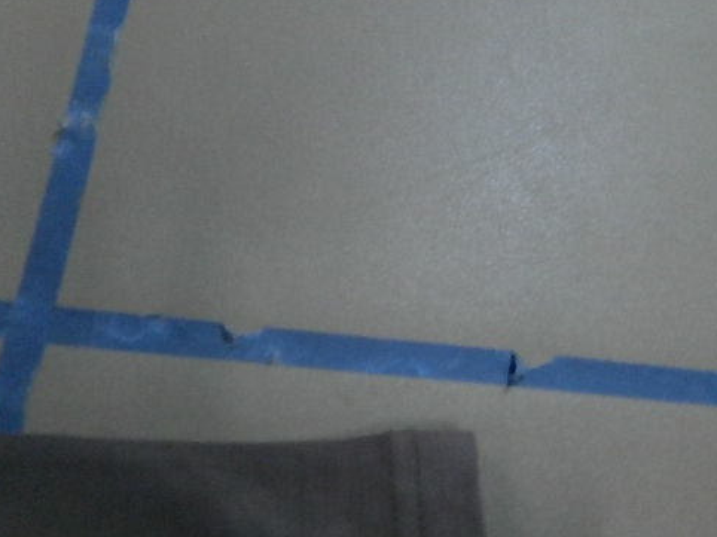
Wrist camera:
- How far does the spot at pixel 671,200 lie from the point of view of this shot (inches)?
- about 8.4 inches
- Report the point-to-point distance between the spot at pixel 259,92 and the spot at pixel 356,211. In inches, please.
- about 1.9 inches
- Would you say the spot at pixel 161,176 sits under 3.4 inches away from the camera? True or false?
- false
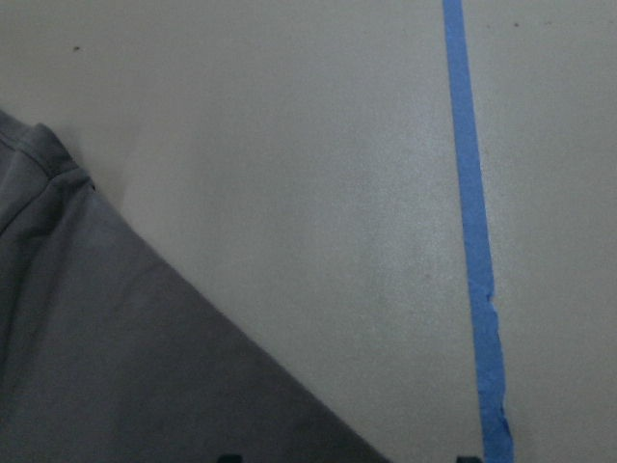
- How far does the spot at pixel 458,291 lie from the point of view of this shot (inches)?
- about 7.0 inches
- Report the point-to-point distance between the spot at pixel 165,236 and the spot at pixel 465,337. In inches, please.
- about 5.3 inches
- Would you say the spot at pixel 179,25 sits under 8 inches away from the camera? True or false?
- false
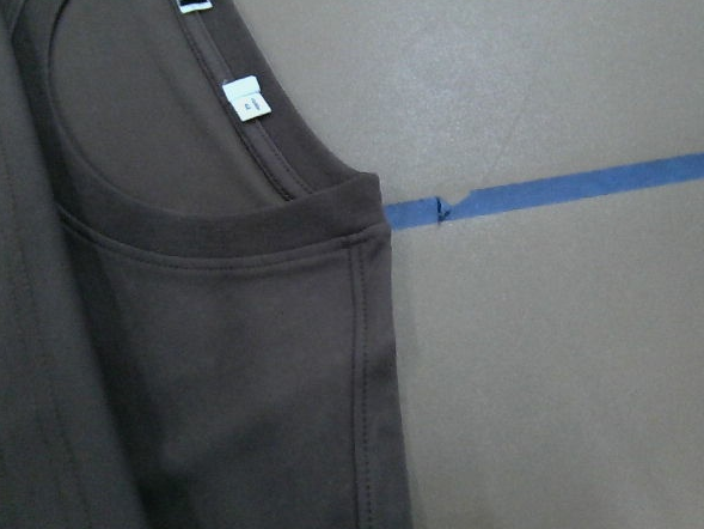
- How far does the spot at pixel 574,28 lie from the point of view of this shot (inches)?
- about 8.8 inches
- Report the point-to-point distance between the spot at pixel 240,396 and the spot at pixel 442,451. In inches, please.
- about 2.6 inches
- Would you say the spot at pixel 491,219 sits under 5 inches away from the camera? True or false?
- false
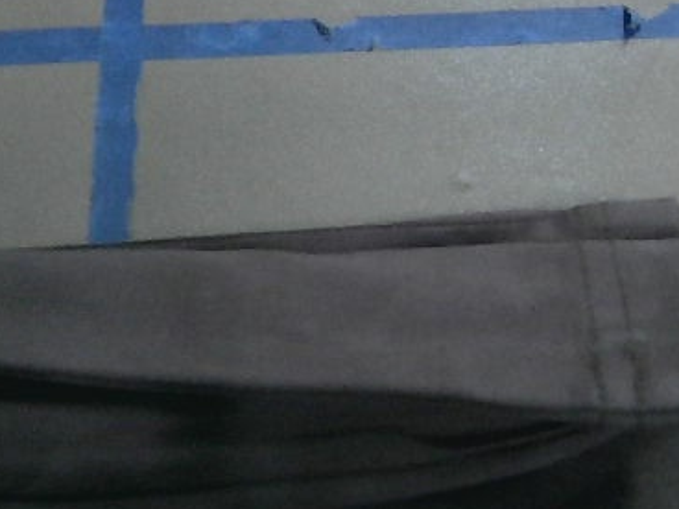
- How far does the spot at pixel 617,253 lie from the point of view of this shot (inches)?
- about 7.4 inches
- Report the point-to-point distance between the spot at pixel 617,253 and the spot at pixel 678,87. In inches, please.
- about 2.0 inches
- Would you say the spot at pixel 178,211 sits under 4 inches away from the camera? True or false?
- false
